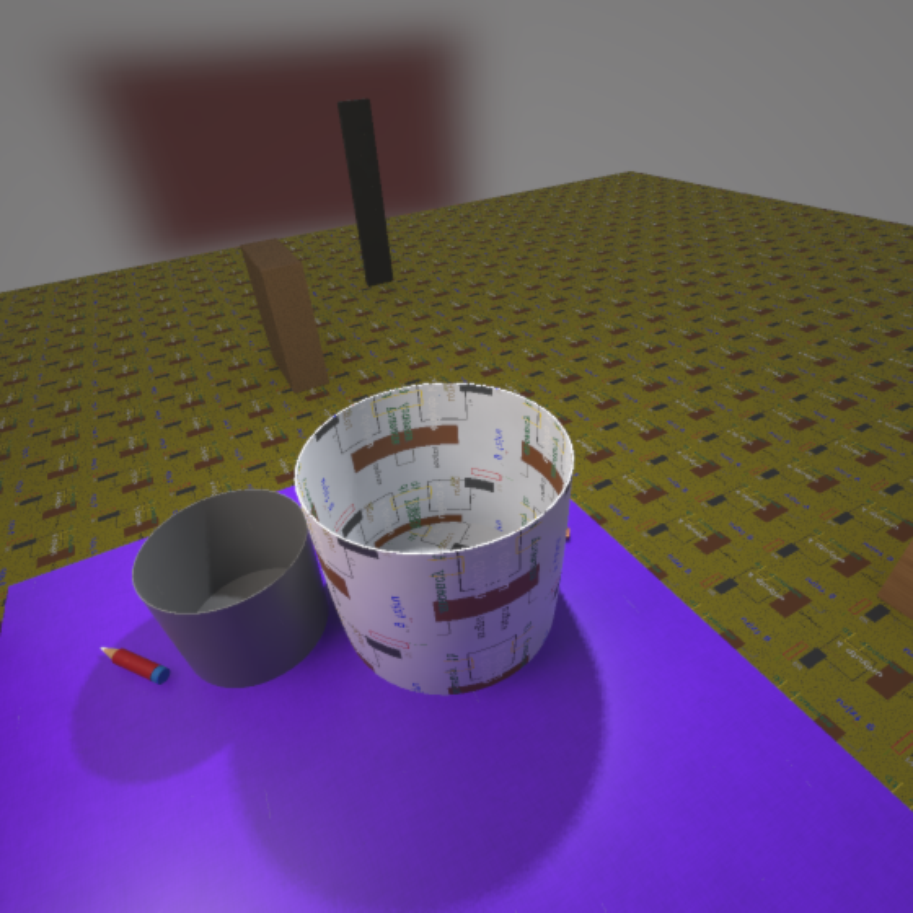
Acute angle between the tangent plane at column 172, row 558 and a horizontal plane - 88°
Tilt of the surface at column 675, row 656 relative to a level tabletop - 0°
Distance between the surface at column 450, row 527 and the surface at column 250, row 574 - 0.257 m
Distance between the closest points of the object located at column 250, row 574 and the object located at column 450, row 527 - 0.008 m
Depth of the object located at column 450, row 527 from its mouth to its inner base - 0.208 m
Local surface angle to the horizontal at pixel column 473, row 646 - 88°
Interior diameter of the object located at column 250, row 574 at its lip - 0.165 m
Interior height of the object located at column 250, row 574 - 0.125 m
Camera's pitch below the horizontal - 37°
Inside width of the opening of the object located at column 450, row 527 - 0.253 m
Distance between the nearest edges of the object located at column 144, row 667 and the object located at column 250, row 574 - 0.017 m
